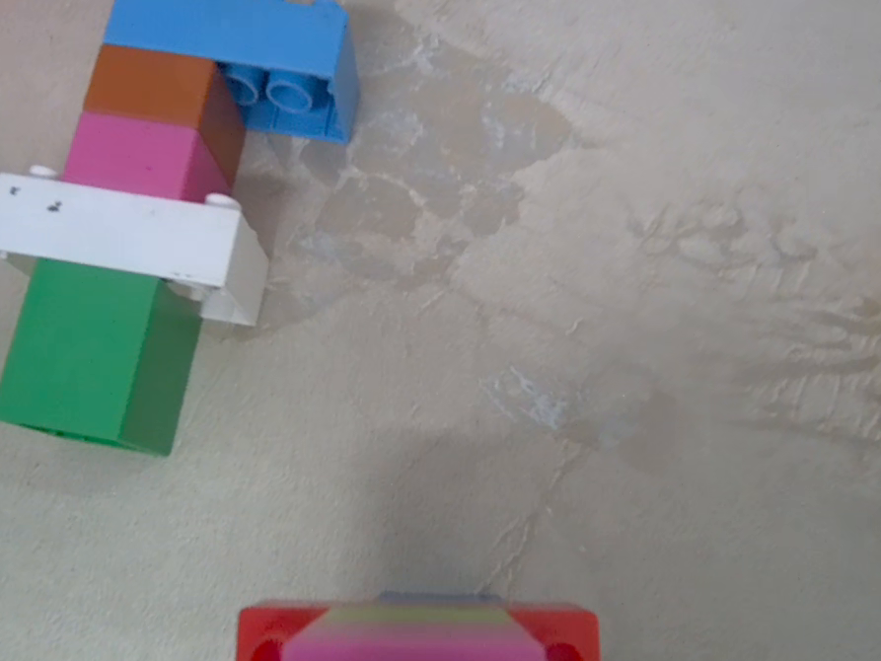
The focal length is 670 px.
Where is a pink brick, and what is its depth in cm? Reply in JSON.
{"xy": [153, 158], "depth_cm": 17.3}
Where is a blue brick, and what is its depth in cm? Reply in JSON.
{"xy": [278, 43], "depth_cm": 17.9}
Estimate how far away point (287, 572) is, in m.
0.181
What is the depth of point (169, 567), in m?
0.182
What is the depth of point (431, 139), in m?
0.210
